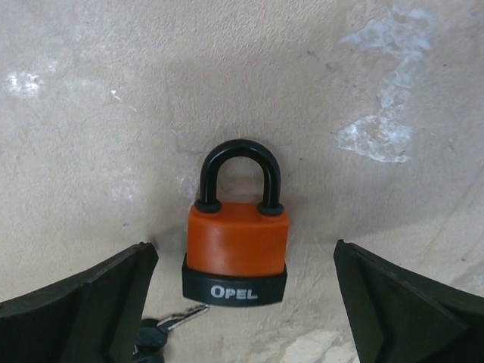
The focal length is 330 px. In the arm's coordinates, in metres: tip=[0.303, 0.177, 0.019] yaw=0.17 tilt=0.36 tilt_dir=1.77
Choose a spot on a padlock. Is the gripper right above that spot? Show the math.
Padlock: at (234, 268)
Spot straight below the gripper: (244, 244)
Offset right in the picture ≈ -0.004 m
Offset up in the picture ≈ -0.003 m
Picture right, in the arm's axes = (cos(yaw), sin(yaw)) = (cos(0.17), sin(0.17)) = (0.986, 0.169)
Picture up, in the arm's axes = (-sin(yaw), cos(yaw)) = (-0.169, 0.986)
Move = offset right · picture right + offset up · picture up = -0.004 · (0.986, 0.169) + (-0.003) · (-0.169, 0.986) = (-0.003, -0.004) m
Goal = tip + move = (0.303, 0.177) + (-0.003, -0.004) = (0.300, 0.173) m
Distance to move = √((-0.003)² + (-0.004)²) = 0.005 m
Lined up (within 0.02 m)? 0.005 < 0.02, so yes
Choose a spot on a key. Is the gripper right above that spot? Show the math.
Key: at (154, 330)
Spot straight below the gripper: (244, 244)
Offset right in the picture ≈ -0.050 m
Offset up in the picture ≈ -0.062 m
Picture right, in the arm's axes = (cos(yaw), sin(yaw)) = (cos(0.17), sin(0.17)) = (0.986, 0.169)
Picture up, in the arm's axes = (-sin(yaw), cos(yaw)) = (-0.169, 0.986)
Move = offset right · picture right + offset up · picture up = -0.050 · (0.986, 0.169) + (-0.062) · (-0.169, 0.986) = (-0.039, -0.070) m
Goal = tip + move = (0.303, 0.177) + (-0.039, -0.070) = (0.264, 0.107) m
Distance to move = √((-0.039)² + (-0.070)²) = 0.080 m
Lined up (within 0.02 m)? 0.080 ≥ 0.02, so no
